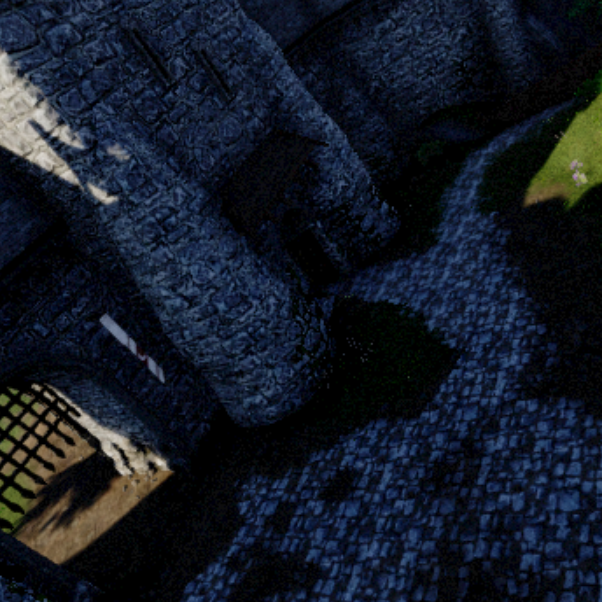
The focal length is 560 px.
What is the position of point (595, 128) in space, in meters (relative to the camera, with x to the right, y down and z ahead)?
(11.01, -6.39, 19.76)

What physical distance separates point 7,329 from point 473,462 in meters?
12.6

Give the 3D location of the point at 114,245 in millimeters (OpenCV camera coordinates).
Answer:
(-5320, -1568, 17527)

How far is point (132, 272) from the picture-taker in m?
17.8

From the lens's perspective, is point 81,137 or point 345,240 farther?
point 345,240

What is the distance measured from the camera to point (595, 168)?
1896 cm

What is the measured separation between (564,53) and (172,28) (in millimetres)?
18590

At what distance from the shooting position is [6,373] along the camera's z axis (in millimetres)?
15721

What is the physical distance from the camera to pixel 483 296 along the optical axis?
17414 mm

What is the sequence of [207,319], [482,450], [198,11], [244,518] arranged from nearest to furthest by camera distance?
[482,450] → [244,518] → [207,319] → [198,11]

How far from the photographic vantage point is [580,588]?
916cm

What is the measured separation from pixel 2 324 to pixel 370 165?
1880 centimetres

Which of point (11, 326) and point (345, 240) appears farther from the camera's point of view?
point (345, 240)

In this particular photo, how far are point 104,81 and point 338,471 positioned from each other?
12.3m

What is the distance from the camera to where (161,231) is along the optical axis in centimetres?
1631

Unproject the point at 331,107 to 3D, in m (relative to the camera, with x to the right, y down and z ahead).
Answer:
(1.69, -9.38, 27.84)

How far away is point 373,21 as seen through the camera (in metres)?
27.1

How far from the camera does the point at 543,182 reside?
2078cm

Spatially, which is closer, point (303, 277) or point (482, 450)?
point (482, 450)

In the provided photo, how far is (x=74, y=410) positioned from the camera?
796 inches

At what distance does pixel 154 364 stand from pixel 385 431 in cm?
764

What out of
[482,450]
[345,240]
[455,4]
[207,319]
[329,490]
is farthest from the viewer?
[455,4]

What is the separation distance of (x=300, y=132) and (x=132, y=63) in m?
6.94
